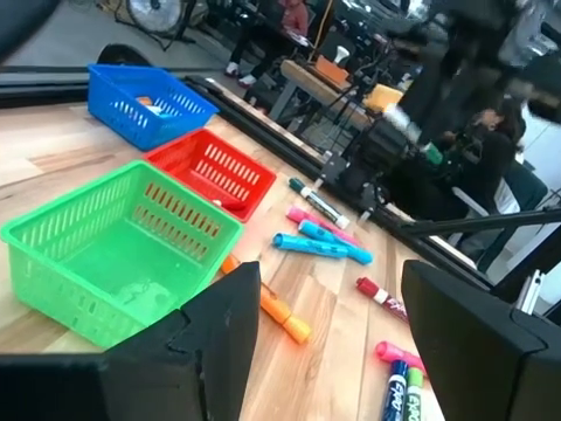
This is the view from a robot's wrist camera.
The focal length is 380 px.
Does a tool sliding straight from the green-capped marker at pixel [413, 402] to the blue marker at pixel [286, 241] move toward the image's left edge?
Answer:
yes
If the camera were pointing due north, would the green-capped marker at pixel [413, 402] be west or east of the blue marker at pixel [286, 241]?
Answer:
east
